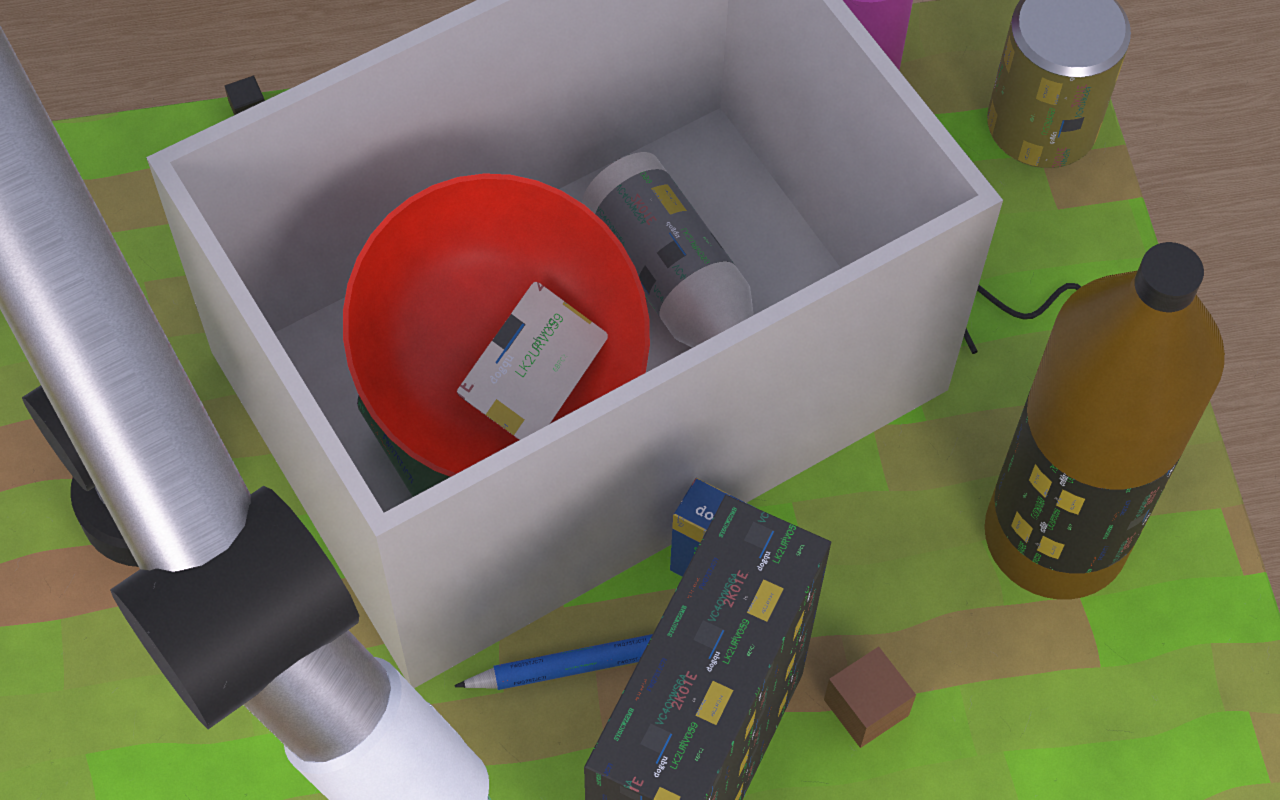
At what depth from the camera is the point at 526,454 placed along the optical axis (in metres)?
1.121

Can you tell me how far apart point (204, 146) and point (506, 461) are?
252 mm

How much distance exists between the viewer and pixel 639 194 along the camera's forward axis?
1.382 metres

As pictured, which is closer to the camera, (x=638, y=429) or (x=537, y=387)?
(x=638, y=429)

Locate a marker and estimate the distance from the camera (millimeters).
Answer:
(560, 664), 1288 millimeters

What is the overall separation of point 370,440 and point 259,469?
2.73 inches

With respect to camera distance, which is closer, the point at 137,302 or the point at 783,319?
the point at 137,302

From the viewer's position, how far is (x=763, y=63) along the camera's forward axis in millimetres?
1376

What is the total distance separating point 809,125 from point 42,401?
1.585 ft

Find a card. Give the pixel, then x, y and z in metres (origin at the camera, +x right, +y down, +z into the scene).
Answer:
(532, 363), at (-0.062, -0.021, 1.278)

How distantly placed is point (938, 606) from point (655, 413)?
0.843 feet

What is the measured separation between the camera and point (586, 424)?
3.707ft

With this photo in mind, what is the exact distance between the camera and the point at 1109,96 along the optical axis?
1415mm

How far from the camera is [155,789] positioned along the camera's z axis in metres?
1.266

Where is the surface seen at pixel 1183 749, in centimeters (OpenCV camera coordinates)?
(31.3, 20.1, 128.4)

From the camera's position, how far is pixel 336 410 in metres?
1.374

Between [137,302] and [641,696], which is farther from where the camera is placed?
[641,696]

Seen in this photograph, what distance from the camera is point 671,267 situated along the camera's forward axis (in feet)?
4.467

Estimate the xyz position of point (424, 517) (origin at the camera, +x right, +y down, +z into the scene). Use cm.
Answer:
(-10.8, 5.9, 111.3)
